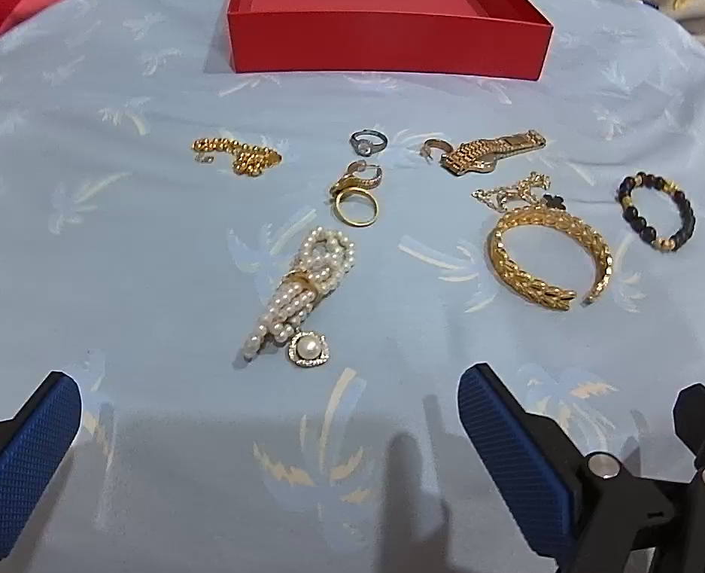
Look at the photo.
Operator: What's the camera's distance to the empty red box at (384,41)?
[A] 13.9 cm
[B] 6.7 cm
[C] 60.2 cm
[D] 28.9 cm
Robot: D
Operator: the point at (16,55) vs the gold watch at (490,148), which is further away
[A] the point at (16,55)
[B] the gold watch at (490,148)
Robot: A
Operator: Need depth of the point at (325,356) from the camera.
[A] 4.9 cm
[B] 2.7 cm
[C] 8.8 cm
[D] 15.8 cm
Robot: D
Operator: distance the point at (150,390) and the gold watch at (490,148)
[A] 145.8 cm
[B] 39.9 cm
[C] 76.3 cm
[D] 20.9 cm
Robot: D
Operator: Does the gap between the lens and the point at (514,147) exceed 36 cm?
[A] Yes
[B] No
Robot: B
